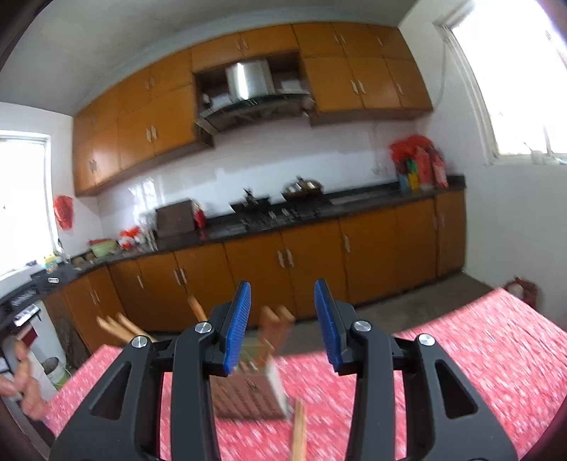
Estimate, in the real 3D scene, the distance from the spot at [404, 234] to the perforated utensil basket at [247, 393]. 1483 millimetres
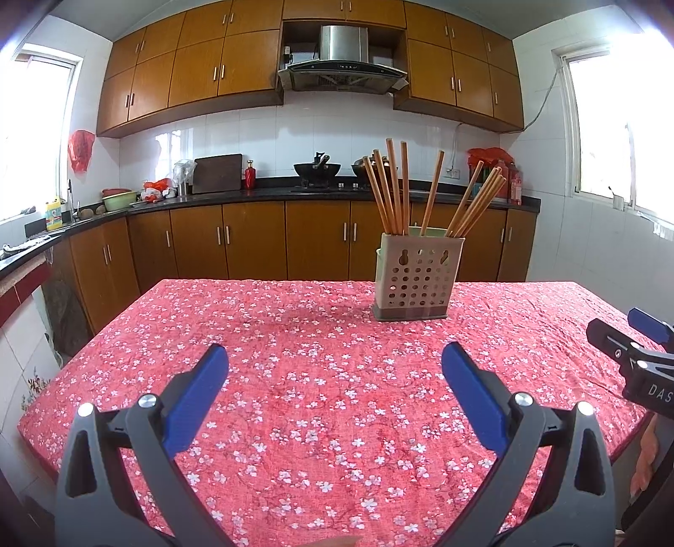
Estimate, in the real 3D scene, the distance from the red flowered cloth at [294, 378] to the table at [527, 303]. 518 millimetres
